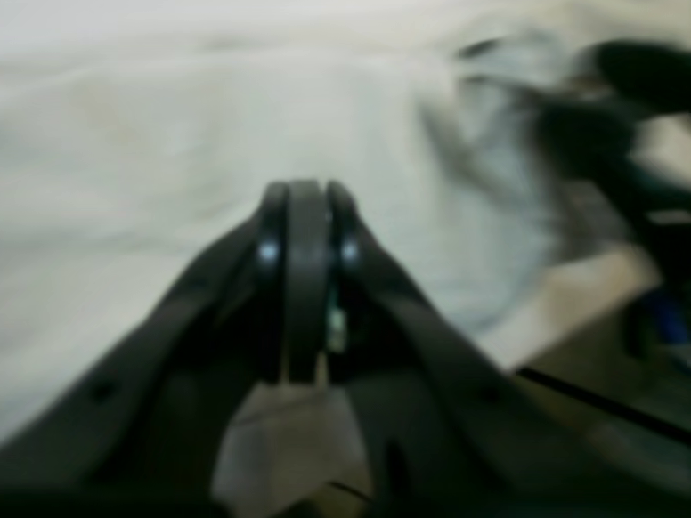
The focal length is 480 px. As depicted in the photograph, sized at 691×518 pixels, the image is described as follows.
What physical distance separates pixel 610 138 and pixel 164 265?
0.566ft

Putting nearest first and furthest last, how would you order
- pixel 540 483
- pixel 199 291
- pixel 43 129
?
1. pixel 540 483
2. pixel 199 291
3. pixel 43 129

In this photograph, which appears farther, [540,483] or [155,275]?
[155,275]

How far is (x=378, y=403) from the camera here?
0.089m

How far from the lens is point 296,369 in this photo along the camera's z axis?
0.341ft

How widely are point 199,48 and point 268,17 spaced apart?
4.8 cm

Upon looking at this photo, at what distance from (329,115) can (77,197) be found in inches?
3.66

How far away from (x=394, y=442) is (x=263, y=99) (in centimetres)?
12.9

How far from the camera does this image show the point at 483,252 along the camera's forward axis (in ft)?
0.717

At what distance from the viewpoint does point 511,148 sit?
21.0 cm

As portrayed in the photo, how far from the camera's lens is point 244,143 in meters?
0.169

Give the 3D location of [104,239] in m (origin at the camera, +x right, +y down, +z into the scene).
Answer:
(-0.079, -0.006, 0.152)

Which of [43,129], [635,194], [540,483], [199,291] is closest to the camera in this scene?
[540,483]

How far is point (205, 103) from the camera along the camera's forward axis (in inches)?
6.33

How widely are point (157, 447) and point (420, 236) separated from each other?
0.160m

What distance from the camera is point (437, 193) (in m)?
0.207

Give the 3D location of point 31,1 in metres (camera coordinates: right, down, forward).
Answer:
(-0.109, -0.090, 0.155)

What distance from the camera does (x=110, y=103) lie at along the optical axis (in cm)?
14.6

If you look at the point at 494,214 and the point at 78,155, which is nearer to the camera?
the point at 78,155

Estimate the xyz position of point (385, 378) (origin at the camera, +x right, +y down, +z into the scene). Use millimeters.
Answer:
(7, 21, 86)

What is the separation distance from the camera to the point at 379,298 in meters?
0.085

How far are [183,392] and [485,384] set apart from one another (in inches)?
1.71

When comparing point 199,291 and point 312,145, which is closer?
point 199,291
